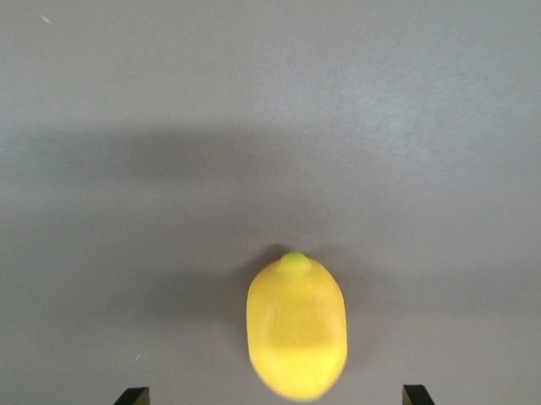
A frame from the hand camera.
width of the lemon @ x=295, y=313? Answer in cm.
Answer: 5.5 cm.
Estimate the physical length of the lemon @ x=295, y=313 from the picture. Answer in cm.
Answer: 8.5 cm.
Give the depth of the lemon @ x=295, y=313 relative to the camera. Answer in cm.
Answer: 23.1 cm.
